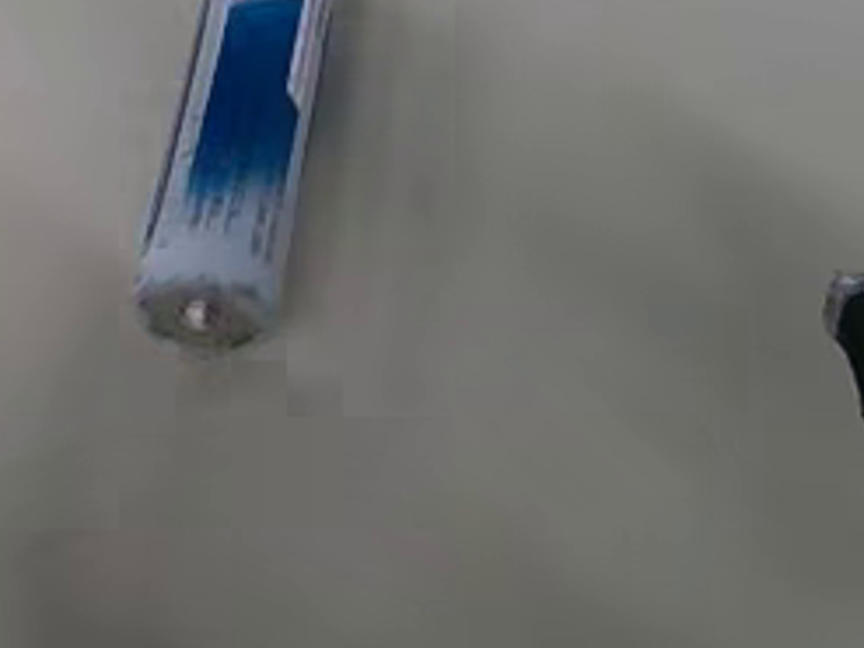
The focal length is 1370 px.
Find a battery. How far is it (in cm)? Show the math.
Pixel: (218, 229)
Edge pixels: (178, 107), (305, 131)
Size in pixels = sqrt((305 - 178)^2 + (131 - 107)^2) = 129 px
True size: about 1.2 cm
Depth = focal length * true size / size in pixels = 1370 * 1.2 / 129 = 12.7 cm
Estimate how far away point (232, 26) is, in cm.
13.3
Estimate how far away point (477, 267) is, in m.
0.131
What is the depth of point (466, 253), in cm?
13.1
